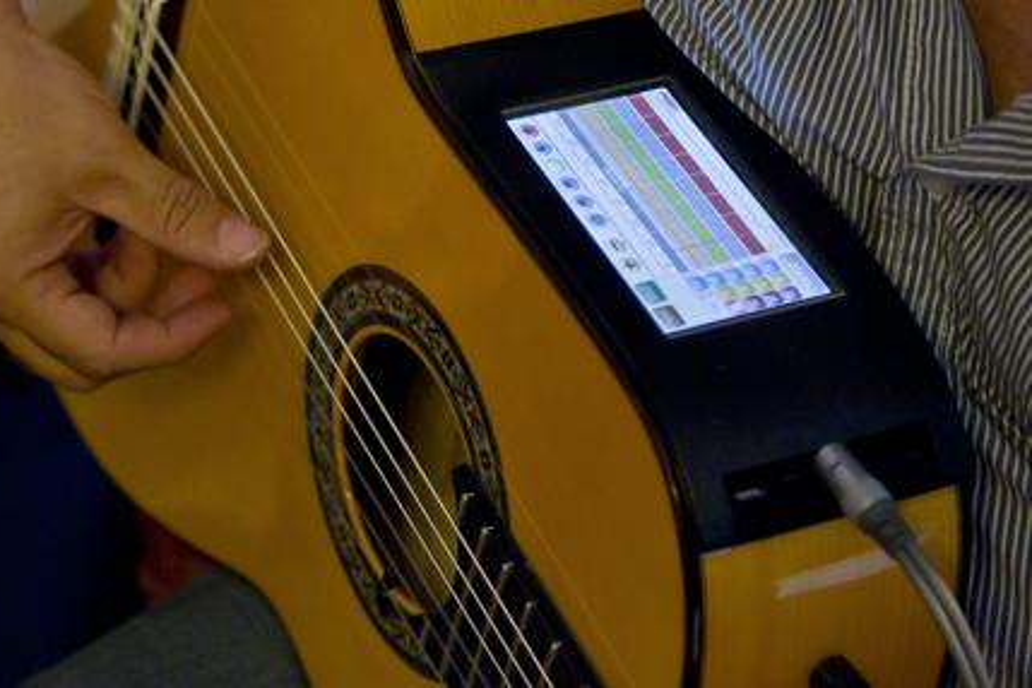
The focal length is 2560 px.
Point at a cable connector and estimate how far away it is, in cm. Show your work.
Pixel: (862, 499)
Opposite edges: (823, 448), (903, 547)
Size in pixels = √((903 - 823)² + (547 - 448)²) = 127 px
Physical size ≈ 3.7 cm
Distance = focal length · physical size / size in pixels = 2560 · 3.7 / 127 = 74.6 cm
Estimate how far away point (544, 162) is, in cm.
81.2
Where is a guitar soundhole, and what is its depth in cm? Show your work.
Pixel: (398, 453)
Opposite edges: (374, 270), (426, 674)
Size in pixels = √((426 - 374)² + (674 - 270)²) = 407 px
Physical size ≈ 14.3 cm
Distance = focal length · physical size / size in pixels = 2560 · 14.3 / 407 = 89.9 cm
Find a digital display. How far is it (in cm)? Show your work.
Pixel: (667, 210)
Opposite edges: (552, 109), (787, 306)
Size in pixels = √((787 - 552)² + (306 - 109)²) = 307 px
Physical size ≈ 9.7 cm
Distance = focal length · physical size / size in pixels = 2560 · 9.7 / 307 = 80.9 cm
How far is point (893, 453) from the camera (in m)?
0.779
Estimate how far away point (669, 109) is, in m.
0.838
